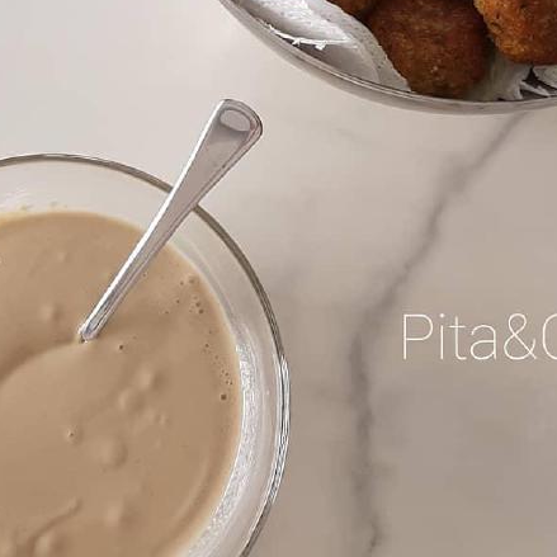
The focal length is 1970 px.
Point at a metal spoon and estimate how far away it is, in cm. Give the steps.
Pixel: (183, 201)
Opposite edges: (81, 340), (246, 107)
Span in the image = √((246 − 81)² + (340 − 107)²) = 286 px
Real span ≈ 8.1 cm
Distance = focal length × real span / span in the image = 1970 × 8.1 / 286 = 55.8 cm
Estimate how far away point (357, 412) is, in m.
0.597
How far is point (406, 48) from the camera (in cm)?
56.9
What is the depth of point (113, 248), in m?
0.576
